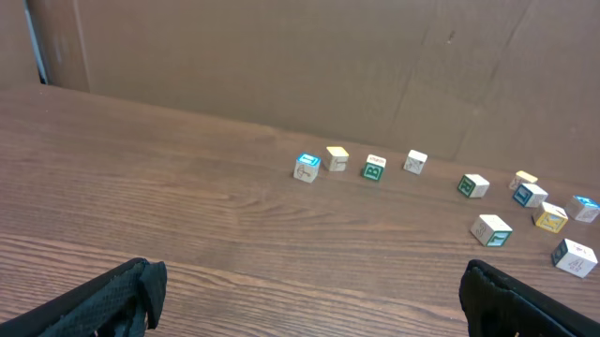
Input: If the grape-picture cube located at (574, 257) is to end up where the blue-faced cube located at (307, 162) is now, must it go left or right in the camera view?
Output: left
Input: If I drag the grape-picture cube located at (574, 257) straight toward the green-edged cube located at (376, 162), which way does it move in the image, left or right?
Output: left
